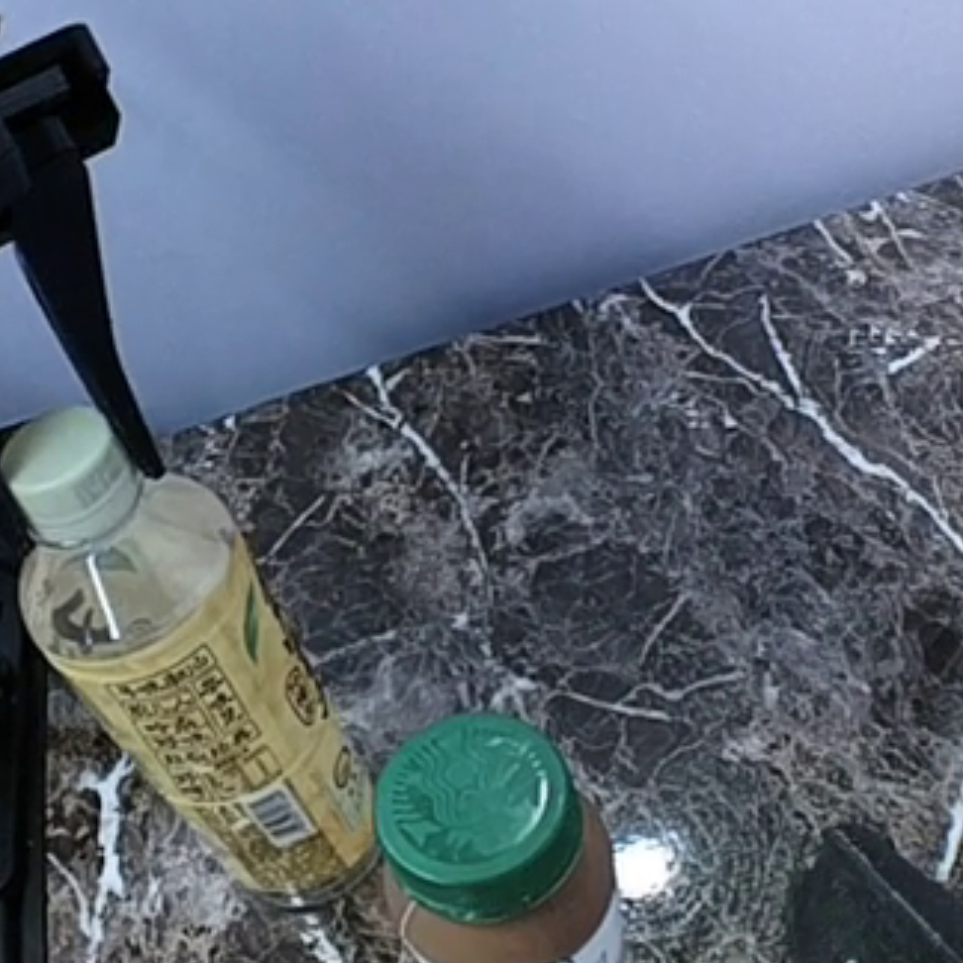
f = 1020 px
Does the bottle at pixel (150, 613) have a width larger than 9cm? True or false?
False.
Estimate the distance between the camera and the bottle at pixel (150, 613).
23.5cm.
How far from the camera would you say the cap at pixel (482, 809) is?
18.0cm.
